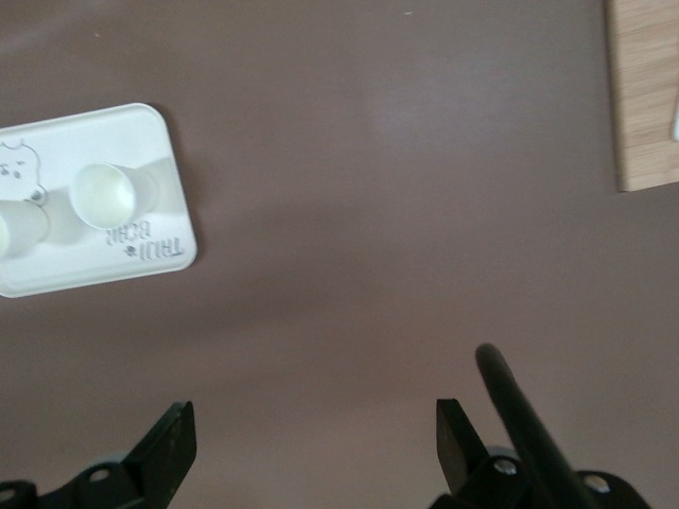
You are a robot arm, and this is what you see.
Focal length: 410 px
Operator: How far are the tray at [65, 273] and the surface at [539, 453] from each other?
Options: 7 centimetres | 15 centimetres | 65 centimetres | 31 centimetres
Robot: 65 centimetres
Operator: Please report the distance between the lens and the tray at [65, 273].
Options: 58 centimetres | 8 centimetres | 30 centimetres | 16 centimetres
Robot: 58 centimetres
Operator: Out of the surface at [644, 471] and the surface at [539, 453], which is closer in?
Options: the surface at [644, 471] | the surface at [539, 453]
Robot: the surface at [539, 453]
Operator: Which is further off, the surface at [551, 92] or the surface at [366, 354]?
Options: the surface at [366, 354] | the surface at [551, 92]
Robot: the surface at [366, 354]
